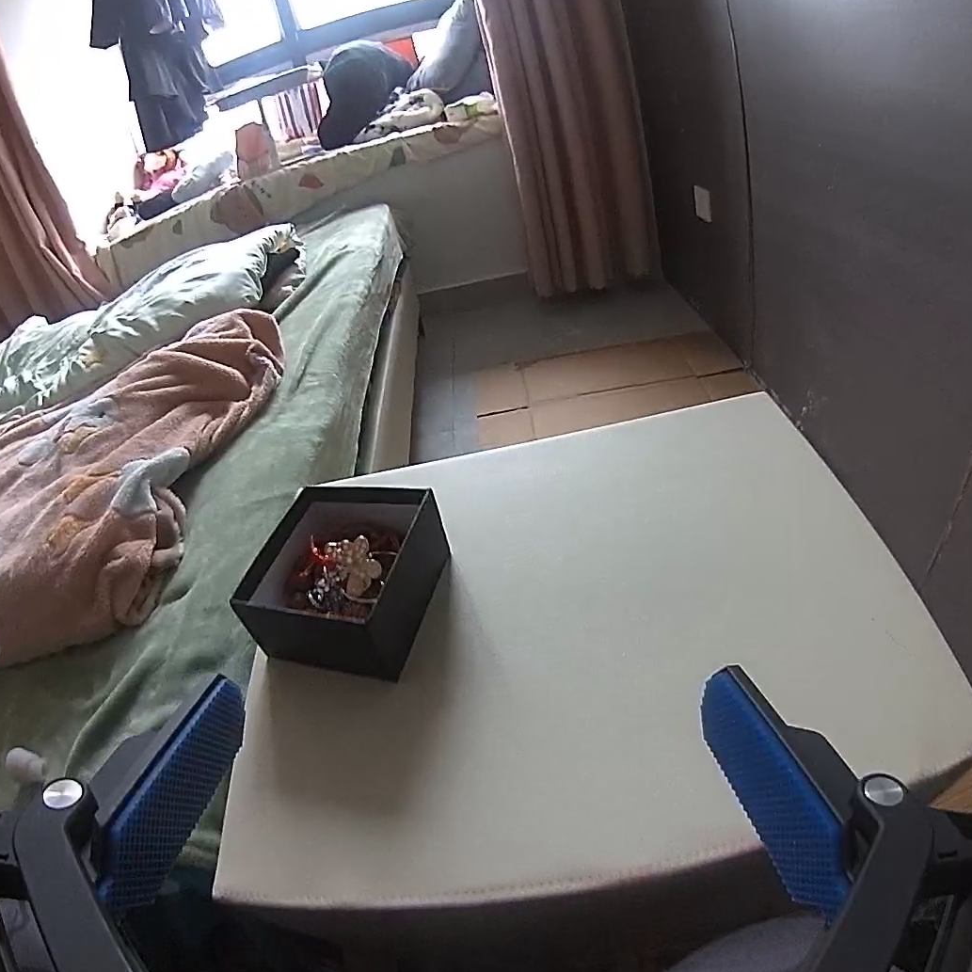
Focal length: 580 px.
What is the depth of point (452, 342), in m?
1.764
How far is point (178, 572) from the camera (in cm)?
47.9
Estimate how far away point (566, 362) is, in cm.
150.7
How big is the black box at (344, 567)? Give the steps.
Actual size ≈ 13.3 cm
Edge pixels: (304, 663), (379, 487)
Size in pixels = √((379 − 304)² + (663 − 487)²) = 191 px
